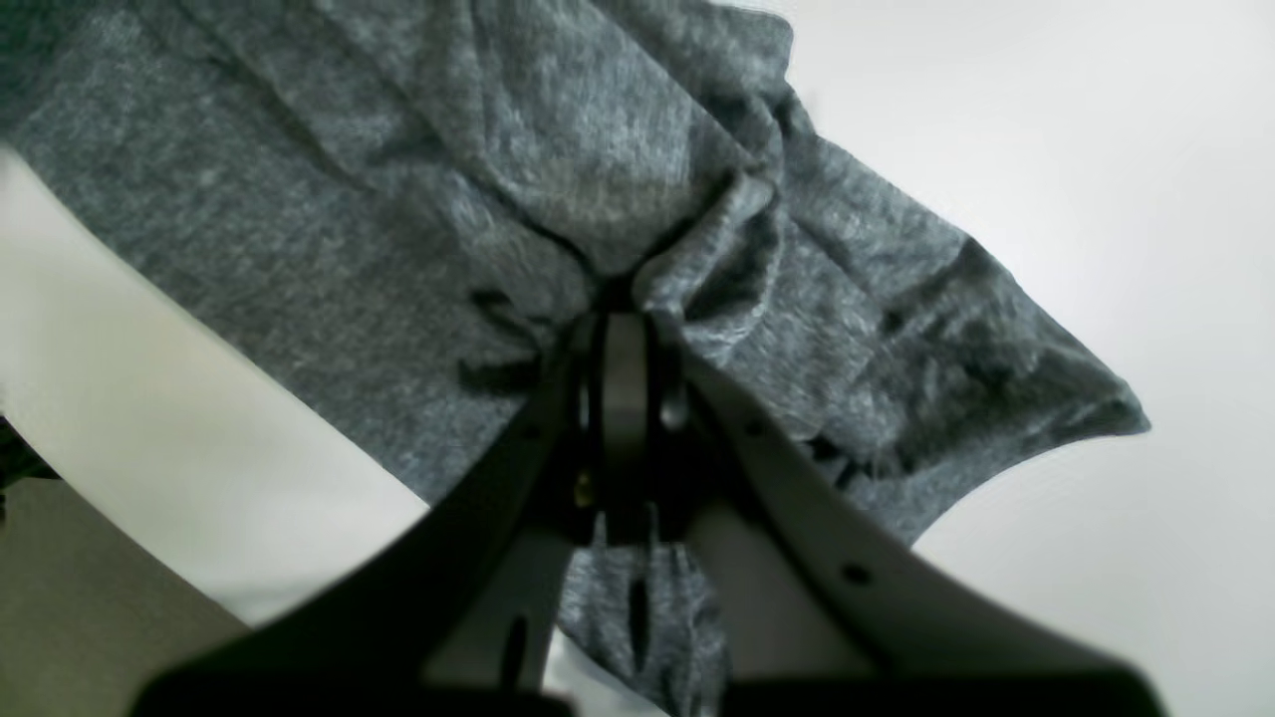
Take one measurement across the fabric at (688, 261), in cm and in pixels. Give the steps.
True span ~ 28.2 cm
Opposite edges: (75, 212), (1021, 289)
Span in pixels = sqrt((1021 - 75)**2 + (289 - 212)**2) = 949 px
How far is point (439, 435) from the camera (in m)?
0.17
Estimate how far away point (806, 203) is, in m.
0.16
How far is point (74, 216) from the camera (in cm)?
15.2
